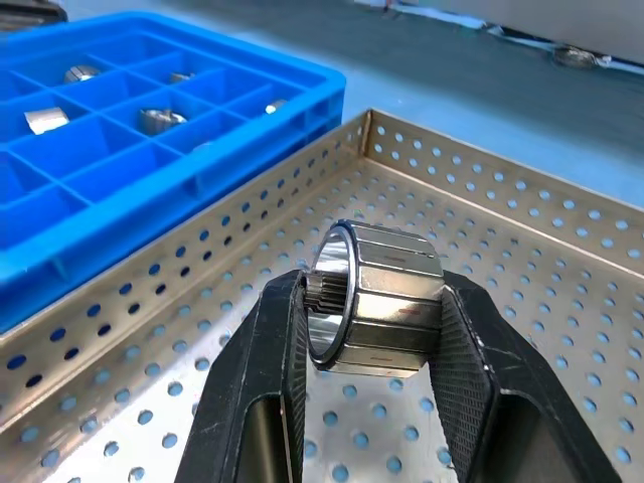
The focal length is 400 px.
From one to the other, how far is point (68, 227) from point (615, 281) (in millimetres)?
276

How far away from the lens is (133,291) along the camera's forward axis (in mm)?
171

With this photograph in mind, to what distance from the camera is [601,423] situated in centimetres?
16.9

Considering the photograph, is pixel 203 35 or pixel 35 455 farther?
pixel 203 35

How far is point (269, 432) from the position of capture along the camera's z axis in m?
0.060

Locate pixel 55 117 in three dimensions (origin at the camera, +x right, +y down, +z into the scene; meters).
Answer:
(-0.160, -0.077, 0.241)

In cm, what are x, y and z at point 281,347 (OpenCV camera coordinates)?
(-0.6, 1.8, 6.7)

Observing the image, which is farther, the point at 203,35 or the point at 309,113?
the point at 203,35

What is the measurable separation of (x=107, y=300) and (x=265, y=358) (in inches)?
4.85

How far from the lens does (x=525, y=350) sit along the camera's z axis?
2.58 inches

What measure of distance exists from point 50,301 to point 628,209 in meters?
0.287

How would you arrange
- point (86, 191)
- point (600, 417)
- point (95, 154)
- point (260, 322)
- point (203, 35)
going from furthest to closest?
1. point (203, 35)
2. point (95, 154)
3. point (86, 191)
4. point (600, 417)
5. point (260, 322)

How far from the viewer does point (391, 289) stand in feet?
0.270

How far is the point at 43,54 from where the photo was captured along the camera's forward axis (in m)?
0.291

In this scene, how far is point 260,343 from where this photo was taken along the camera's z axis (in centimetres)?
6.8

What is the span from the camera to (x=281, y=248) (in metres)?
0.225

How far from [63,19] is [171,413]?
0.429 metres

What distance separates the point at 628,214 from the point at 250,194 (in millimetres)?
211

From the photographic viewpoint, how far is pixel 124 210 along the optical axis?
15.9 centimetres

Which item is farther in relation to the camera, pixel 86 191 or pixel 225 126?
pixel 225 126

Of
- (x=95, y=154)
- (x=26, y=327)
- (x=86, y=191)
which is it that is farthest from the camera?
(x=95, y=154)

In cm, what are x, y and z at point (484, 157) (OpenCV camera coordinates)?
(10.5, -5.4, 25.1)

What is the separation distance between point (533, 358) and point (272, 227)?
0.185 meters
